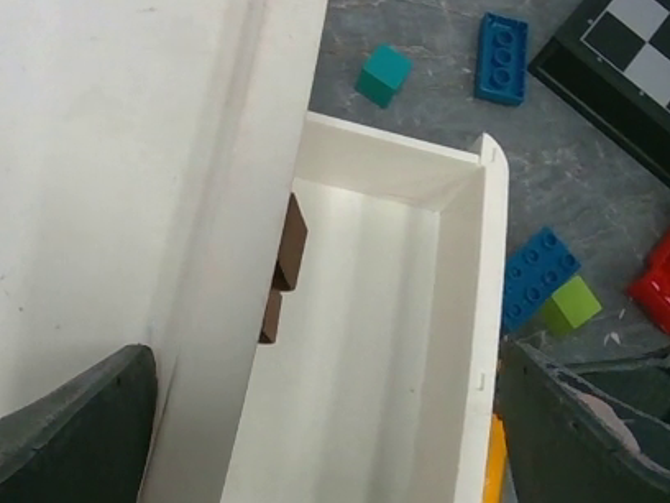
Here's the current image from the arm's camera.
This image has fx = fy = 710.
1. Depth of the surface at column 15, row 326 from the viewer, in inches? Return JSON.
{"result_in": 5.6}
2. How much is the distance from the surface at column 7, row 298 to the surface at column 56, row 175, in inches? Return JSON.
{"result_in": 1.1}
3. The surface at column 516, row 406 is how far from the surface at column 15, row 326, in inches? Return JSON.
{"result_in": 4.0}
4. how far away is the surface at column 376, row 370 from the camera in this shot
Report lengths in inches. Return JSON.
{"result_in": 15.7}
5. Taking depth into account, what's the distance between the surface at column 376, row 370 and the surface at column 176, row 153, in inches? Return JSON.
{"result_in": 10.2}
6. In this image, which is closer: the surface at column 176, row 153 or the surface at column 516, row 406? Return JSON.
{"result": "surface at column 516, row 406"}
